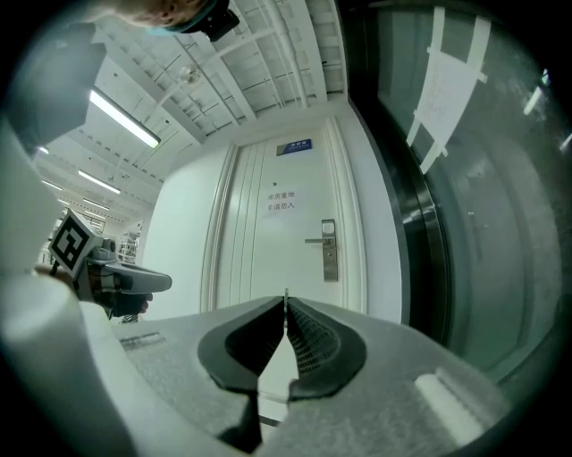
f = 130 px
**Question:** At what distance from the camera does the point at x=238, y=248 appear?
**Answer:** 0.893m

**Question:** What distance is there between the point at x=365, y=187 and the point at x=239, y=296?
**Answer:** 1.017m

**Question:** Please tell me the depth of the point at x=305, y=239 as seen from the camera.
**Answer:** 0.700m

**Question:** Compute the depth of the point at x=365, y=187 in camera coordinates.
**Answer:** 0.700m

**Question:** The point at x=296, y=123 or the point at x=204, y=172, farther from camera?
**Answer:** the point at x=204, y=172

**Question:** The point at x=239, y=296 — depth?
**Answer:** 0.790m

**Question:** Any idea how far the point at x=204, y=172 is from the point at x=238, y=248?
**Answer:** 0.991m

